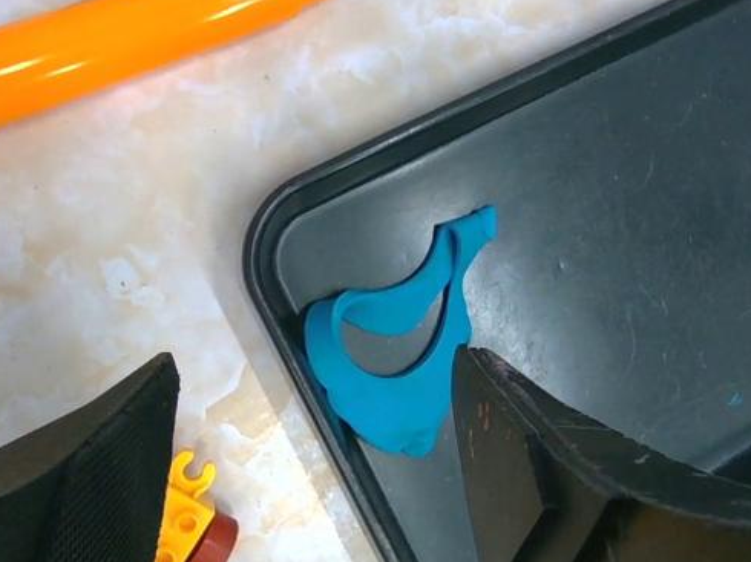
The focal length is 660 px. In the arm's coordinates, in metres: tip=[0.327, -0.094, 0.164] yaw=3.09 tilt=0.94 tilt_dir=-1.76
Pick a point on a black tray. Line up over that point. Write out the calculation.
Black tray: pixel (713, 287)
Spot straight below the gripper: (271, 345)
Offset right in the picture: about 0.230 m
Offset up in the picture: about 0.027 m
Picture right, in the arm's axes = (cos(yaw), sin(yaw)) = (cos(3.09), sin(3.09)) = (-0.999, 0.052)
Picture up, in the arm's axes = (-sin(yaw), cos(yaw)) = (-0.052, -0.999)
Move = offset right * picture right + offset up * picture up = 0.230 * (-0.999, 0.052) + 0.027 * (-0.052, -0.999) = (-0.231, -0.015) m
New position = tip + move = (0.327, -0.094) + (-0.231, -0.015) = (0.096, -0.109) m
Length of the move = sqrt((-0.231)^2 + (-0.015)^2) = 0.231 m
Lined up before moving (within 0.02 m)? 0.231 >= 0.02, so no
